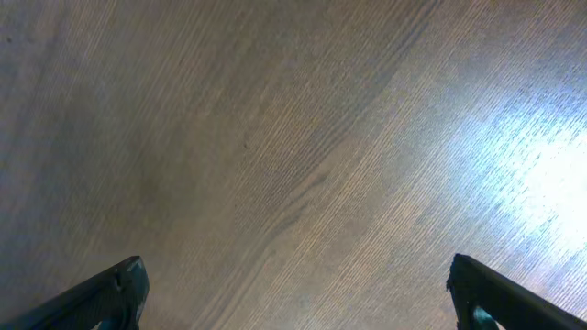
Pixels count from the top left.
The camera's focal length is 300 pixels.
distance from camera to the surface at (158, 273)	33.3 centimeters
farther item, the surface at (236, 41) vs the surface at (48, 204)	the surface at (48, 204)
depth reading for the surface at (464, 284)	8.3 centimeters
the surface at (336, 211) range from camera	29.9 centimeters
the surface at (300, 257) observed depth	31.0 centimeters
